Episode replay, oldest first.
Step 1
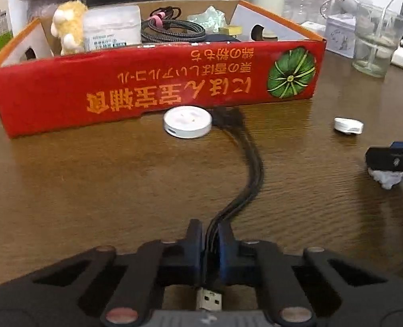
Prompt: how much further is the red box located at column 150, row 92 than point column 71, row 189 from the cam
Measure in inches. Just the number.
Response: 2.1

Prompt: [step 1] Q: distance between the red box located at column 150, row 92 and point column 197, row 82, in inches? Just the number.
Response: 1.7

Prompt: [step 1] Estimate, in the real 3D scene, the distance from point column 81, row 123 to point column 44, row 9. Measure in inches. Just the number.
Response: 13.3

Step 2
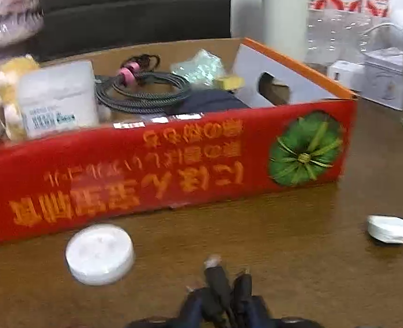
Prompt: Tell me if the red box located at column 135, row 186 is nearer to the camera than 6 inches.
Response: No.

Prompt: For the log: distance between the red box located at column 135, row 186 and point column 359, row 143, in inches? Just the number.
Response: 8.8

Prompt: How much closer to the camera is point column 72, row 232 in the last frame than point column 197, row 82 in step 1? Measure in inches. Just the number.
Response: 1.6

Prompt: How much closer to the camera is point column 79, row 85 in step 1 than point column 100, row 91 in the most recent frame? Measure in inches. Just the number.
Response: 3.3

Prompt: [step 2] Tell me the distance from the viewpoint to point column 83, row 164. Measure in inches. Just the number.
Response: 7.7

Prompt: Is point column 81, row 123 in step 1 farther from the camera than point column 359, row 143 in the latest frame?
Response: No.

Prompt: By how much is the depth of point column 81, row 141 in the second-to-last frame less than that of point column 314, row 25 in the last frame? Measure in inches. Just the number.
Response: 11.4

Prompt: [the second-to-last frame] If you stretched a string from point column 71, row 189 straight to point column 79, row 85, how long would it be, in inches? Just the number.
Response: 3.5

